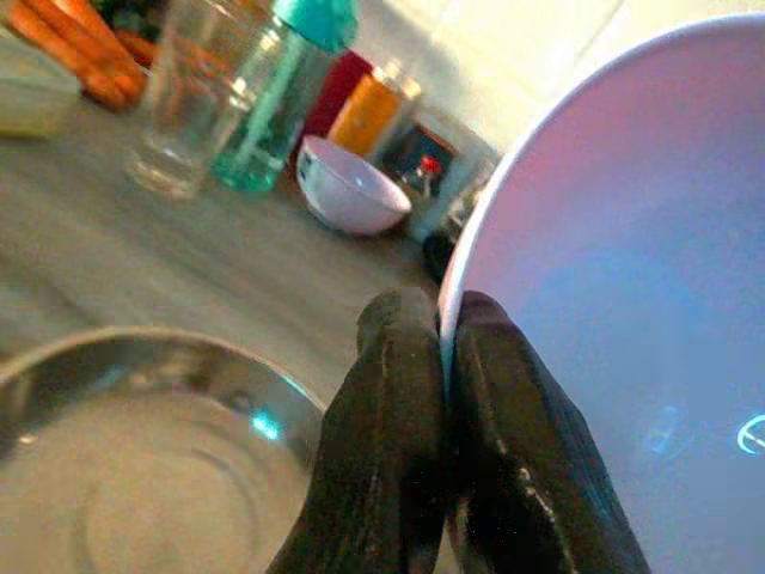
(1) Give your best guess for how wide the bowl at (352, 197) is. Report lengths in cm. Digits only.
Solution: 12.2
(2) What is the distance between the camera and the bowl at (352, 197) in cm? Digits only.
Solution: 49.1
